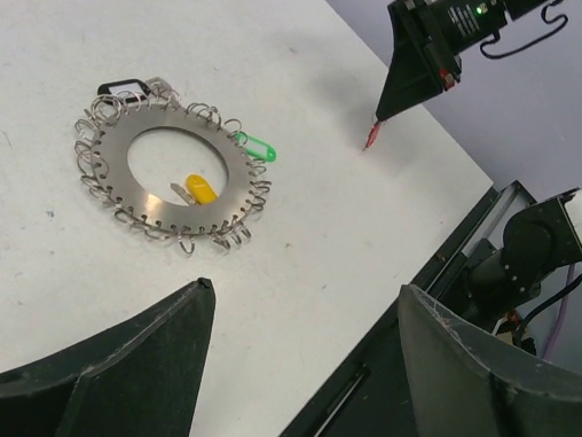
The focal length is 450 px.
[request] Estimate depth: the spot at <511, 280>. In centimeters, please.
[reply] 43.9 centimetres.
[request] Estimate depth: the spot at <284, 25>. In centimeters, please.
[reply] 63.0 centimetres.
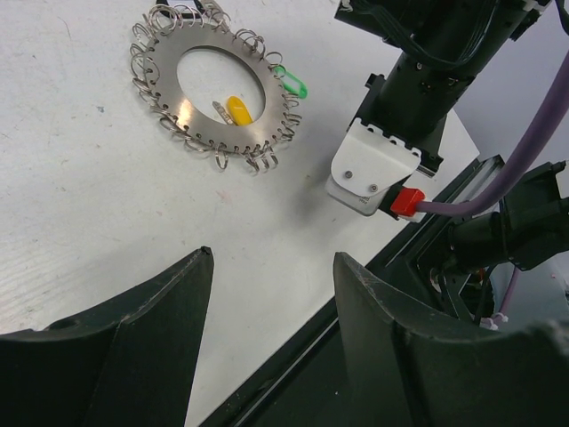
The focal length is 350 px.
[request] Estimate depth: the spot at <430, 321>. In centimeters, please.
[reply] 7.6 centimetres.
[request] Estimate depth: the spot at <501, 303>. In centimeters, please.
[reply] 48.4 centimetres.
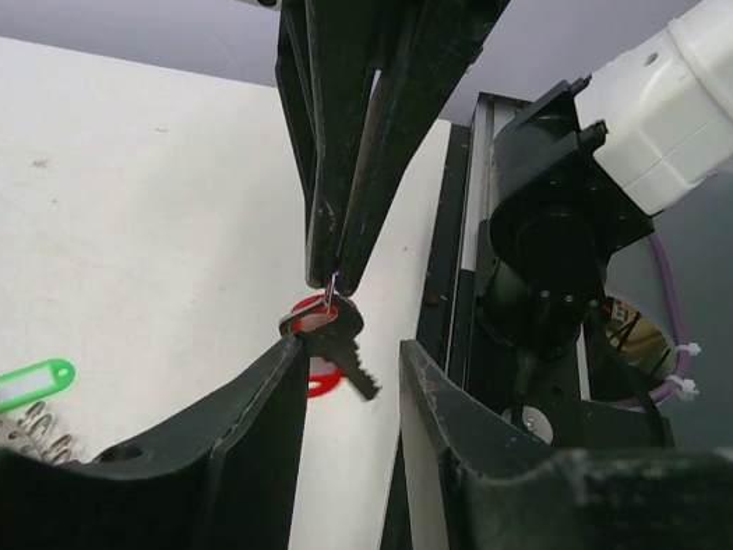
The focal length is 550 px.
[request] Estimate depth: the spot at <298, 492>. In centimeters, please.
[reply] 27.6 centimetres.
[request] Estimate depth: the spot at <460, 228>. In centimeters, please.
[reply] 43.4 centimetres.
